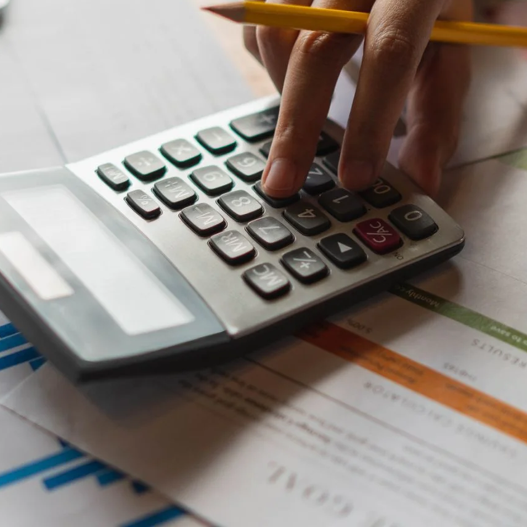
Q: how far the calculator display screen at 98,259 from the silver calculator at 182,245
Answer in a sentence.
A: The direct distance between the calculator display screen at 98,259 and the silver calculator at 182,245 works out to 30 millimetres.
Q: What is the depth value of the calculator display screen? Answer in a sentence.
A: Relative to the camera, the calculator display screen sits at a depth of 406 millimetres.
